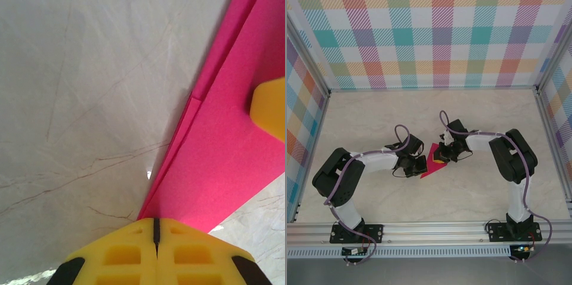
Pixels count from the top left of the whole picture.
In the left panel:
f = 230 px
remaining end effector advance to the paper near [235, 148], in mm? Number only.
20
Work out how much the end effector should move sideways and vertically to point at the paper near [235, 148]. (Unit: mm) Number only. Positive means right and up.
+34, +27
